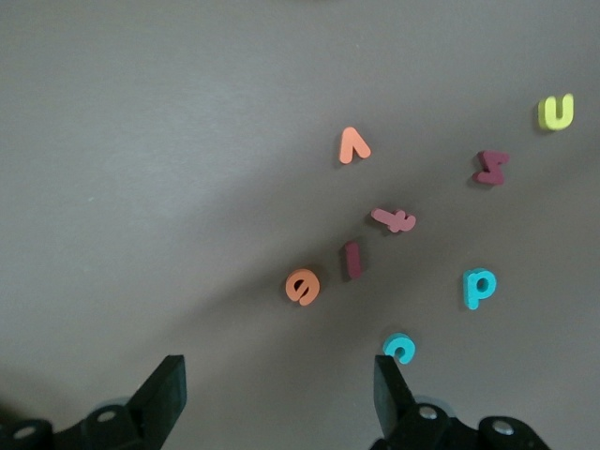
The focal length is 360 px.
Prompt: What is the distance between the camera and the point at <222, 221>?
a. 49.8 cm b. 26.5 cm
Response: b

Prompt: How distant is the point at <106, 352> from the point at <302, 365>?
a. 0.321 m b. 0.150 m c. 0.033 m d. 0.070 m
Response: b

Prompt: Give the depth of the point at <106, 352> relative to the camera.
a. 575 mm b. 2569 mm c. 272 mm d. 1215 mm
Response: c

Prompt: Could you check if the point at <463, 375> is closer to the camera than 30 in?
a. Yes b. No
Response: a

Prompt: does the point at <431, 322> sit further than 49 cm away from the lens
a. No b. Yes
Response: a

